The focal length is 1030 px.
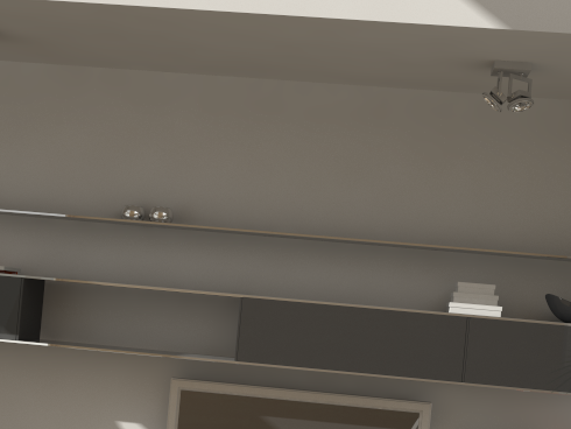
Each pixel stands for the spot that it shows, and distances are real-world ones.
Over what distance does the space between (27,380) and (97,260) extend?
676 millimetres

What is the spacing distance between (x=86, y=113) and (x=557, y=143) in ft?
7.38

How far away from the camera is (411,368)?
14.8ft

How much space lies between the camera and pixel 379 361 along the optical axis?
4537mm

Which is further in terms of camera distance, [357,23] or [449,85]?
[449,85]

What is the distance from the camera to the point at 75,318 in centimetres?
499

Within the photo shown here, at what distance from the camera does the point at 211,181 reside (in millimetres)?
4989

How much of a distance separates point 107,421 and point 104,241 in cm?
87

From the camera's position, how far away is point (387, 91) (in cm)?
495

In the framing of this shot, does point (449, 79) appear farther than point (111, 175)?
No

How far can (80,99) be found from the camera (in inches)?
200

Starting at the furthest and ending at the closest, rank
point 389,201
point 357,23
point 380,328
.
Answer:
1. point 389,201
2. point 380,328
3. point 357,23

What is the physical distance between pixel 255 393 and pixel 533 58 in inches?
76.1

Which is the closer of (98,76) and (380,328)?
(380,328)

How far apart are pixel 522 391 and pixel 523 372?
32 centimetres

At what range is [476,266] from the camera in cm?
483

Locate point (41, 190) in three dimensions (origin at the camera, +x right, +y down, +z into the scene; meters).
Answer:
(-1.19, -0.11, 5.06)

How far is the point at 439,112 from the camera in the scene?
4920mm

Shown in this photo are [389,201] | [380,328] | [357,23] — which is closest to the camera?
[357,23]

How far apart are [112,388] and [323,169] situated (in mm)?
1461

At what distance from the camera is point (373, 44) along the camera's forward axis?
13.8ft

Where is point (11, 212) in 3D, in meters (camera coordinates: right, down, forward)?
(-1.29, -0.01, 4.88)

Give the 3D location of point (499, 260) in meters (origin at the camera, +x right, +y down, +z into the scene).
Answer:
(1.00, 0.22, 4.83)
